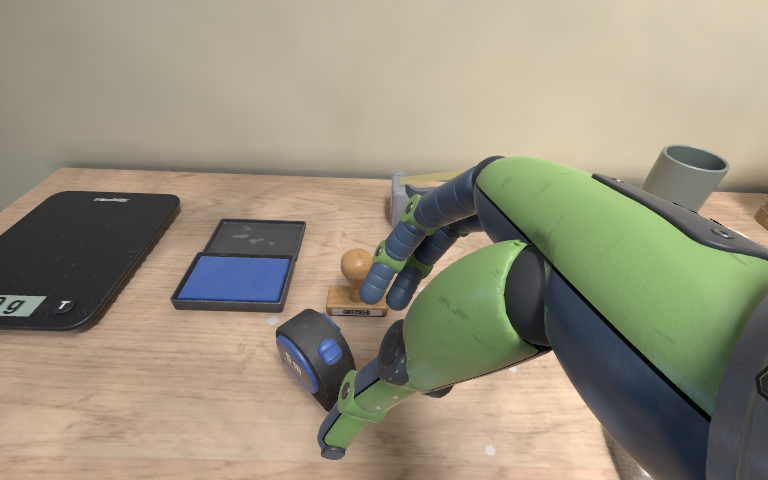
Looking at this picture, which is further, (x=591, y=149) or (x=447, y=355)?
(x=591, y=149)

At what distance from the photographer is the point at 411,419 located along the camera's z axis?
0.974 feet

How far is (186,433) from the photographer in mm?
282

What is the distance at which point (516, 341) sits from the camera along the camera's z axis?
3.14 inches

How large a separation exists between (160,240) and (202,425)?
255 millimetres

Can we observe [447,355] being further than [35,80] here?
No

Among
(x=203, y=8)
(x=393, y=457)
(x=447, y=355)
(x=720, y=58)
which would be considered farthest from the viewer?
(x=720, y=58)

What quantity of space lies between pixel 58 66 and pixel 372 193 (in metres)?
0.449

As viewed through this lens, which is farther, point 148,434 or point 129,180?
point 129,180

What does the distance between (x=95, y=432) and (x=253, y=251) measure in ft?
0.708

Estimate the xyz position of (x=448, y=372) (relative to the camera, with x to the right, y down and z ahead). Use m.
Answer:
(0.017, 0.036, 0.098)

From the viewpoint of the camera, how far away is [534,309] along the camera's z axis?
2.94 inches

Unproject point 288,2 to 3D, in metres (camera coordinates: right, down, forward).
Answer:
(-0.114, -0.284, 0.437)

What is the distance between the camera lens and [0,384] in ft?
1.003

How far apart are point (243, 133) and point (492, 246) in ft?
1.766

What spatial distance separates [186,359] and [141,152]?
392mm

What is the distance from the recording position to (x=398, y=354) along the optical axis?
0.114 meters

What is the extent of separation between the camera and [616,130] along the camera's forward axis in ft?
1.764

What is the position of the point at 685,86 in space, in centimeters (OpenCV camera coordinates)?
(40.9, -20.8, 49.7)

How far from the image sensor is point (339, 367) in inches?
10.88

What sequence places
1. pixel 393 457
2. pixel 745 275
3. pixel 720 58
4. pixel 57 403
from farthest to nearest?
pixel 720 58 → pixel 57 403 → pixel 393 457 → pixel 745 275

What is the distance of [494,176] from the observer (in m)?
0.108

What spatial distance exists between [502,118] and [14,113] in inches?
27.69
